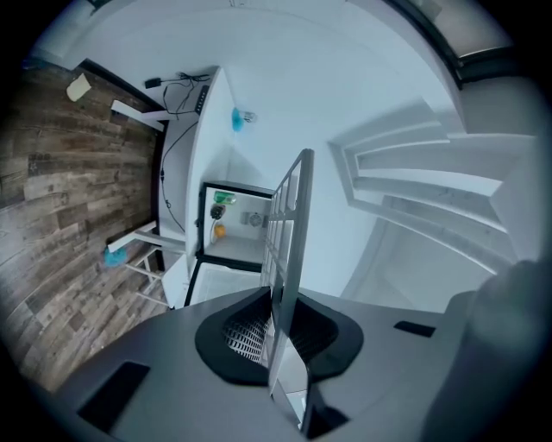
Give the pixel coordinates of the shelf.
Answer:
(285,234)

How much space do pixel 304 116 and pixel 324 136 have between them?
0.963 feet

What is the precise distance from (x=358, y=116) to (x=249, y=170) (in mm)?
883

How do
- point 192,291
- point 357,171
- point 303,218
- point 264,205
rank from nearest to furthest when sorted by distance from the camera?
point 303,218 < point 192,291 < point 264,205 < point 357,171

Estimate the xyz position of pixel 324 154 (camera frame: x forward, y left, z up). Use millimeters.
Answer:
(1035, -439, 592)

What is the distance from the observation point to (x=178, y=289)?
3.218 feet

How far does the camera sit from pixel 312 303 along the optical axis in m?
0.073

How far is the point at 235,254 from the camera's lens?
73.1 centimetres

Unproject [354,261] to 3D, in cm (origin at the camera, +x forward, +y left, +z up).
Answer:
(144.0, -99.8, -49.3)

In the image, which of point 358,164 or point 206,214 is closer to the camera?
point 206,214

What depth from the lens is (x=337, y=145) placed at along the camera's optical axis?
101.4cm

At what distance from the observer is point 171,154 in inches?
35.22

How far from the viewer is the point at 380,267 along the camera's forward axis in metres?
1.487

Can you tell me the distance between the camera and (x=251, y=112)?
0.781 metres

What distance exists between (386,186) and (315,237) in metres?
0.782

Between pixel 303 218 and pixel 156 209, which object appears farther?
pixel 156 209

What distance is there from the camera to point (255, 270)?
665 millimetres

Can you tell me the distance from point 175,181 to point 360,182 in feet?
5.509
